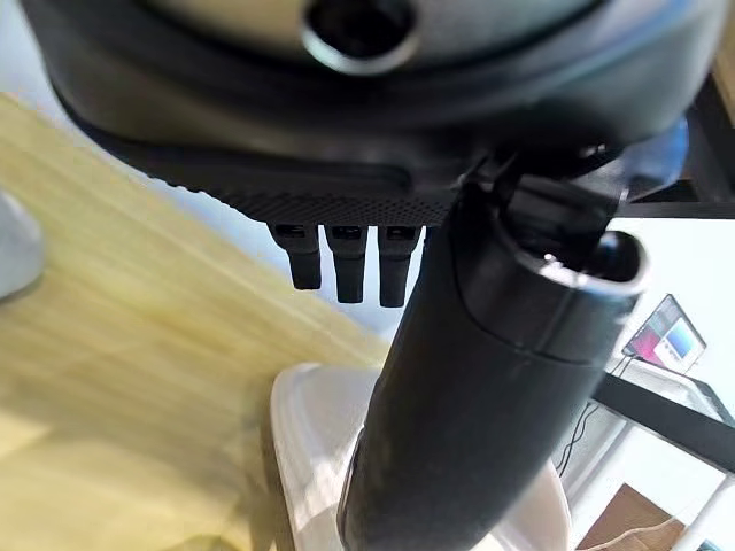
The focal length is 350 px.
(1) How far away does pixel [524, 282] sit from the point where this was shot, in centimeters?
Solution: I'd estimate 5.0 cm.
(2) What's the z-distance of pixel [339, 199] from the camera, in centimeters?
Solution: 7.6 cm from the camera.
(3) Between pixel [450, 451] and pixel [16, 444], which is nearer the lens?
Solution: I'd say pixel [450, 451].
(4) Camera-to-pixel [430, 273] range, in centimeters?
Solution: Depth: 6.4 cm.
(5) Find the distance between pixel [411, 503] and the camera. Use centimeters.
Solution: Roughly 7.8 cm.
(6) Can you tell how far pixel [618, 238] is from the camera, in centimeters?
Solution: Roughly 5.8 cm from the viewpoint.
